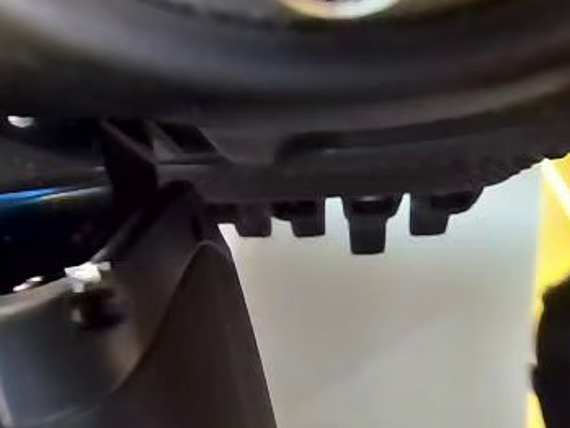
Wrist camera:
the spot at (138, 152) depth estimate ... 7.5 centimeters
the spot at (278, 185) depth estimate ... 9.0 centimeters
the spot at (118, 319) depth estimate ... 5.2 centimeters
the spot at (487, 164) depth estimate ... 8.3 centimeters
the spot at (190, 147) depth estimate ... 7.9 centimeters
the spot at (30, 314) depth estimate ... 4.8 centimeters
